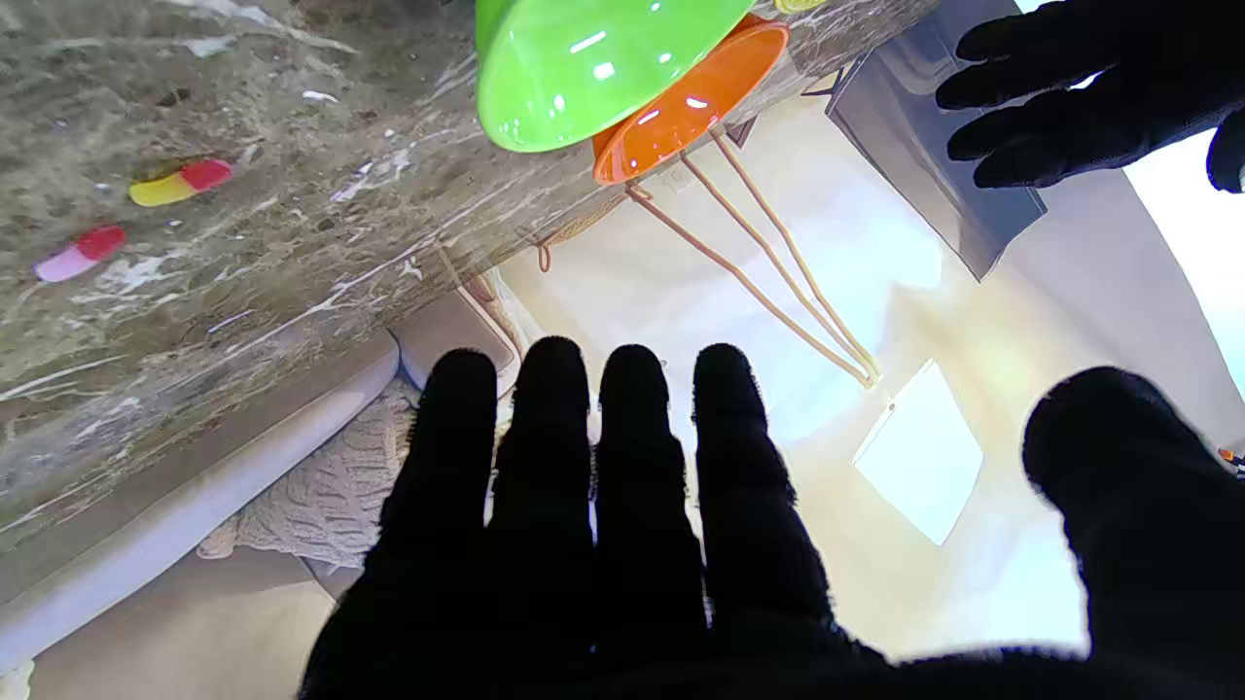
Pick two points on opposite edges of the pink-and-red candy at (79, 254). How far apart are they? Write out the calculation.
Physical size ≈ 3.5 cm
Endpoints: (41, 280), (121, 228)
Size in pixels = sqrt((121 - 41)^2 + (280 - 228)^2) = 95 px
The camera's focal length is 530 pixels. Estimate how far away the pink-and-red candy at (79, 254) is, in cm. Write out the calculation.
Depth = focal length * physical size / size in pixels = 530 * 3.5 / 95 = 19.5 cm
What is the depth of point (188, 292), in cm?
26.2
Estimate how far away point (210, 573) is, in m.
0.458
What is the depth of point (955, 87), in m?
0.260
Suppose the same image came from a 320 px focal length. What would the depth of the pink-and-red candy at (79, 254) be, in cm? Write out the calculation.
Depth = focal length * physical size / size in pixels = 320 * 3.5 / 95 = 11.8 cm
